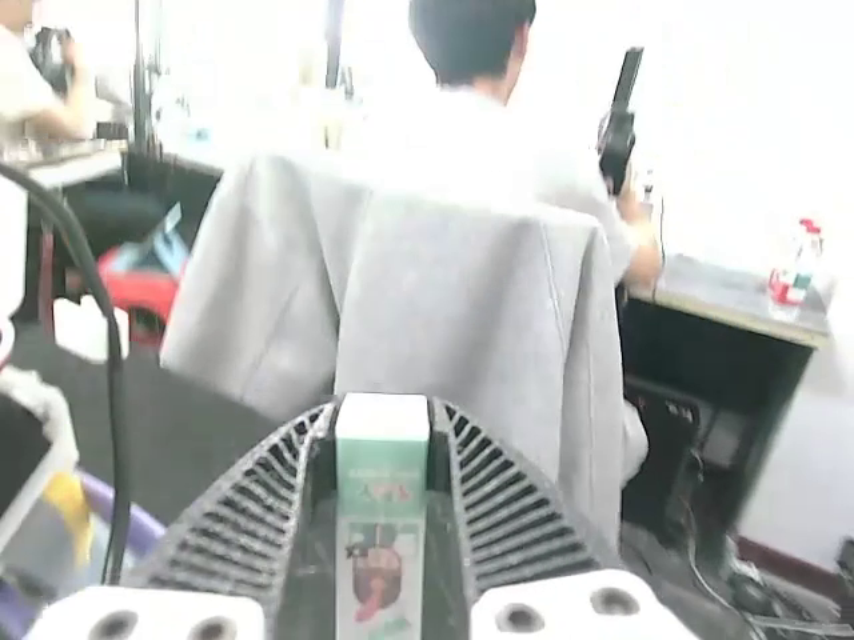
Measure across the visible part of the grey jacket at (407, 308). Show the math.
Actual size: about 60.4 cm
Opposite edges: (200, 232), (622, 387)
Size in pixels = sqrt((622 - 200)^2 + (387 - 232)^2) = 450 px
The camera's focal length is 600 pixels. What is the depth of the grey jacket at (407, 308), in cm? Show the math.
Depth = focal length * actual size / size in pixels = 600 * 60.4 / 450 = 80.5 cm
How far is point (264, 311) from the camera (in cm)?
85.6
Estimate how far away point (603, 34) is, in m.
2.15
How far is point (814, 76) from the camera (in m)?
1.84
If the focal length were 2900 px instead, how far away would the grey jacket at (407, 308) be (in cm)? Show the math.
Depth = focal length * actual size / size in pixels = 2900 * 60.4 / 450 = 389.2 cm
